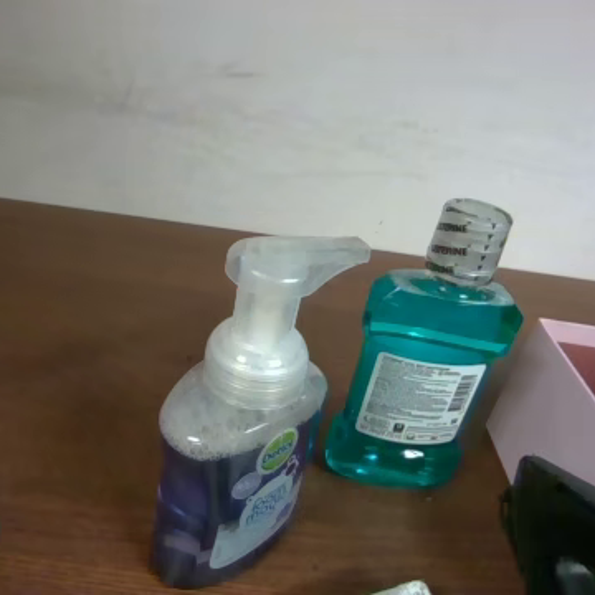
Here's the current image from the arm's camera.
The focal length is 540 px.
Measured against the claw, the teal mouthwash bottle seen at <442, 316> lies right.
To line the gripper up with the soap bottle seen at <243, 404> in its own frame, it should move 0.3 cm left and 5.4 cm down.
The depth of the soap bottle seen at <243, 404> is 20.4 cm.
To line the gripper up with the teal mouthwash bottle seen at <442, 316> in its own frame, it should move 9.0 cm right and 4.8 cm down.
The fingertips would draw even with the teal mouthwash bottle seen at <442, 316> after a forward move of 15.6 cm.
